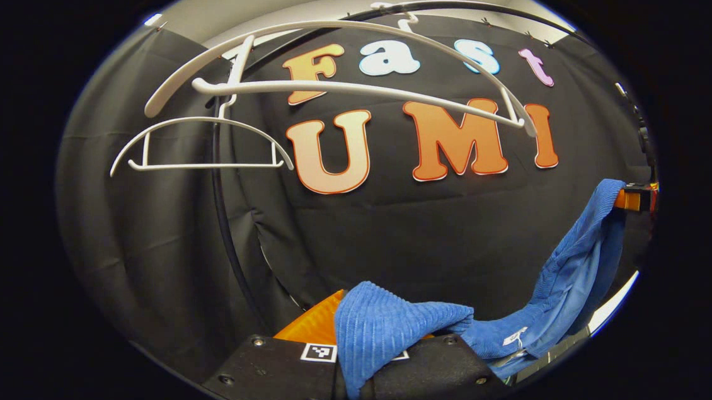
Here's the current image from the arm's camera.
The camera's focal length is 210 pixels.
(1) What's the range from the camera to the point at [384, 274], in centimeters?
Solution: Somewhere near 75.8 cm.
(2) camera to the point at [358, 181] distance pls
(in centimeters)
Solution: Roughly 71.4 cm.
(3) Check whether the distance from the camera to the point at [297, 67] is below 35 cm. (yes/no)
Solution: no
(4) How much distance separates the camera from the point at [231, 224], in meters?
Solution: Approximately 0.642 m.
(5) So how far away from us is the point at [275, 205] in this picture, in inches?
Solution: Depth: 30.7 in.
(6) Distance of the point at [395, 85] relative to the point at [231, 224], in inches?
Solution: The distance is about 33.1 in.
